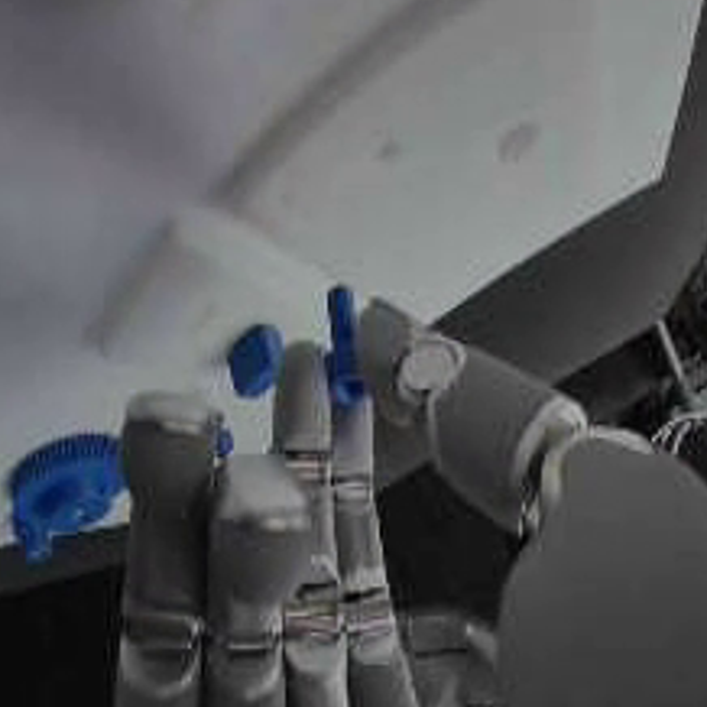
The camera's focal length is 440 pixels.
Prompt: In terms of distance to the camera, which is greater: the surface at (319,79) or the surface at (290,254)? Reply in plain English.
Response: As for the surface at (319,79) and the surface at (290,254), the farther away is the surface at (290,254).

Prompt: Find out if the surface at (617,257) is farther than 20 in from the camera
(Y/N)
Response: N

Prompt: Camera distance of the surface at (325,179) (inches)? Reply in plain English.
Response: The range from the camera to the surface at (325,179) is 5.5 in.

